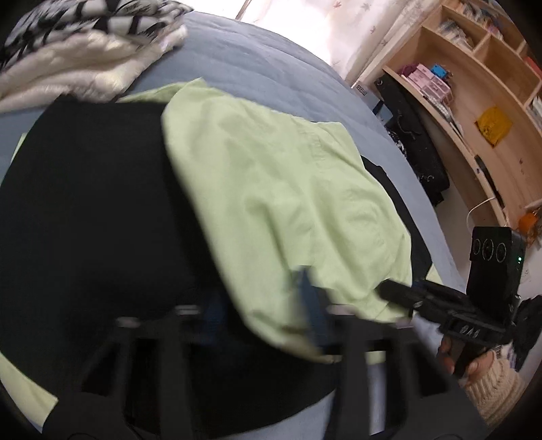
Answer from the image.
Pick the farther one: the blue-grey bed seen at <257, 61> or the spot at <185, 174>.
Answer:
blue-grey bed seen at <257, 61>
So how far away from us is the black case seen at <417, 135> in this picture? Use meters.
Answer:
1.000
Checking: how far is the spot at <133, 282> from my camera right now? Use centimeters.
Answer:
10.7
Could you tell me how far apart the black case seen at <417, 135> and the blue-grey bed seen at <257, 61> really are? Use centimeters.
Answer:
115.6
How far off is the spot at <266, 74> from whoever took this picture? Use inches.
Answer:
15.1
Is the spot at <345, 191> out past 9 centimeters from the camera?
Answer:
yep
